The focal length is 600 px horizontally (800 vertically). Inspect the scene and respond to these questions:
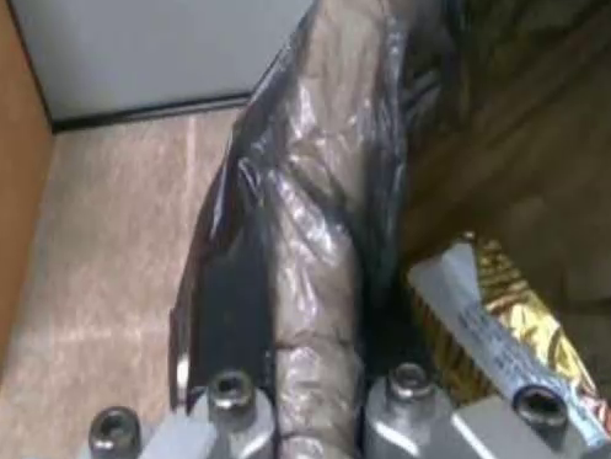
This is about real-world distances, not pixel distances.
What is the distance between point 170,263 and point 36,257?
0.166m

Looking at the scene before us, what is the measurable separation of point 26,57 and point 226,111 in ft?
0.847

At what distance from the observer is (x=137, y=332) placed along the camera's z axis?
0.628 meters

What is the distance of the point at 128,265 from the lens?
67.6 centimetres

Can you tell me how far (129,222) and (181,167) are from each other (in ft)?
0.280

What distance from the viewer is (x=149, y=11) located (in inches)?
27.51

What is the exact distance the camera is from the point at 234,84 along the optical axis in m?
0.775

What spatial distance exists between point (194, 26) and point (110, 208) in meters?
0.195

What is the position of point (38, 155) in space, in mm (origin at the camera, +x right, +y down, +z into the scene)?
(-340, -70, 739)

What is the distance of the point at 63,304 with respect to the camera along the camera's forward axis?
65.1cm

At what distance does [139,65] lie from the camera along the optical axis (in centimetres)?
74.4

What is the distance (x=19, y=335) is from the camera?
0.635 meters

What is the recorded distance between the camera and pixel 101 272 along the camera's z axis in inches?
26.42

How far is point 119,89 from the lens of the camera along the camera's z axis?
2.503ft

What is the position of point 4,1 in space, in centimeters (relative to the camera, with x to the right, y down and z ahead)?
(-34.7, -19.6, 66.2)

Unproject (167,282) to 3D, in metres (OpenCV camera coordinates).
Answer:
(-0.154, 0.045, 0.663)

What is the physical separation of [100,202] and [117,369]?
19.3 cm
